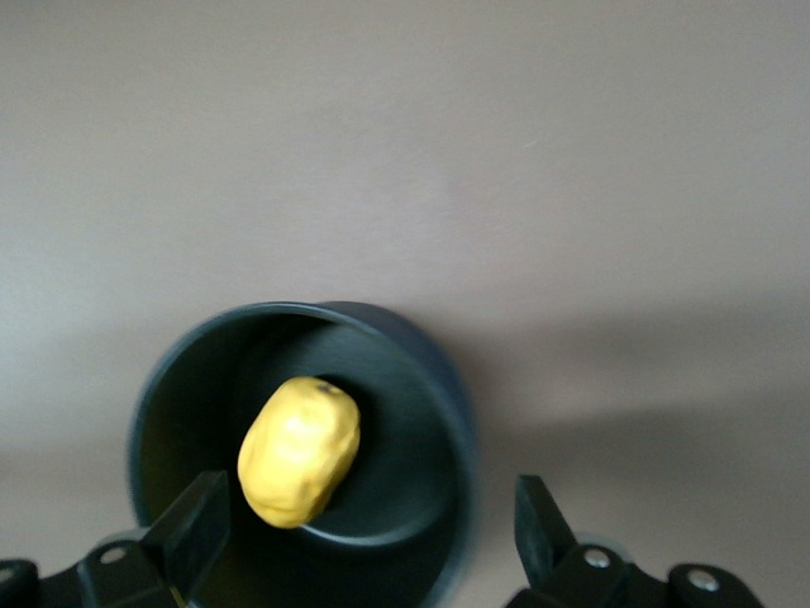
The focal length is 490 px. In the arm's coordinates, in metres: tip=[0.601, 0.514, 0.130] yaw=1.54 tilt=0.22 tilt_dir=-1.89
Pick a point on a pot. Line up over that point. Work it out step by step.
Pot: at (411, 437)
Where the gripper would land: (433, 397)
Error right in the image ≈ -0.013 m
Error up in the image ≈ -0.024 m
Image right, in the arm's axes = (cos(yaw), sin(yaw)) = (cos(1.54), sin(1.54)) = (0.031, 1.000)
Image up, in the arm's axes = (-sin(yaw), cos(yaw)) = (-1.000, 0.031)
Move = error right × image right + error up × image up = -0.013 × (0.031, 1.000) + (-0.024) × (-1.000, 0.031) = (0.024, -0.014) m
Target = tip + move = (0.601, 0.514) + (0.024, -0.014) = (0.625, 0.500) m
Distance to move = √(0.024² + (-0.014)²) = 0.028 m
Lined up already (within 0.02 m)? 0.028 ≥ 0.02, so no
